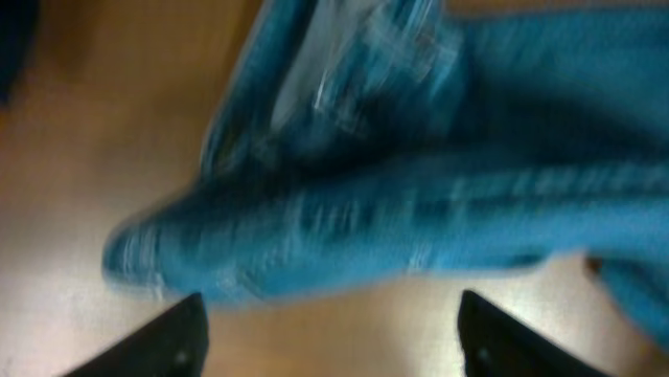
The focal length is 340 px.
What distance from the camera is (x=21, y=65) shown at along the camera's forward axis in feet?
0.818

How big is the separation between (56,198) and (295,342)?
257 millimetres

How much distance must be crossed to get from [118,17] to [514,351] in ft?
1.172

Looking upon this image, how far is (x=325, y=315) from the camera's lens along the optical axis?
33.2cm

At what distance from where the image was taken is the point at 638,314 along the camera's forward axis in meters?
0.337

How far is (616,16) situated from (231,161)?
14.24 inches

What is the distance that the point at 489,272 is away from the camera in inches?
13.13

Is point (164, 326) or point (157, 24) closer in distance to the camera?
point (164, 326)

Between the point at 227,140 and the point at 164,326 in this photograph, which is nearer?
the point at 164,326

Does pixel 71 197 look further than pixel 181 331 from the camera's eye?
Yes

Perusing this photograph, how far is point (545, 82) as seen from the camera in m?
0.304

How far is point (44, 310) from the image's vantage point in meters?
0.315

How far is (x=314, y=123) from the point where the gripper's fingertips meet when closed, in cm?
21.3

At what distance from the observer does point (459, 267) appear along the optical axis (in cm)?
31.3

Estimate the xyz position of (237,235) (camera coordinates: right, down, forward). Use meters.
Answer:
(-0.069, 0.032, 0.237)

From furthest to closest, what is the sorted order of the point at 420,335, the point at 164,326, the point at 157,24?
the point at 420,335
the point at 157,24
the point at 164,326

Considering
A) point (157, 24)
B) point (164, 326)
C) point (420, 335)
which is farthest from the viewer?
point (420, 335)

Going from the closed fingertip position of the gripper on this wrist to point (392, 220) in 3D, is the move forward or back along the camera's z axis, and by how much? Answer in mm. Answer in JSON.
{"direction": "forward", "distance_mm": 150}

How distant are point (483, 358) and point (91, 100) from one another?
1.138 feet

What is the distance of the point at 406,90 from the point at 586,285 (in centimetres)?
27.3

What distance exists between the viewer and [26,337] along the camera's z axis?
0.317 metres

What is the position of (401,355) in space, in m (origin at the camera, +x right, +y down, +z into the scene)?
(0.067, 0.168, 0.342)

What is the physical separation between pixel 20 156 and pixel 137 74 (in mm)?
127

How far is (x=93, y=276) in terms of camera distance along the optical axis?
0.314 m

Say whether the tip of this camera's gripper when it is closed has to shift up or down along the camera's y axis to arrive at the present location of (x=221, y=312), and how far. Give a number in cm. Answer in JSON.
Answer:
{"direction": "down", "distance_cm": 8.5}

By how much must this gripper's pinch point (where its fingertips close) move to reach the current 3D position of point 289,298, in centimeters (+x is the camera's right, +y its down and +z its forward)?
(-4.4, 7.2, 23.1)

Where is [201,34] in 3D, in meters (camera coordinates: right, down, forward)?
(-0.116, -0.134, 0.291)
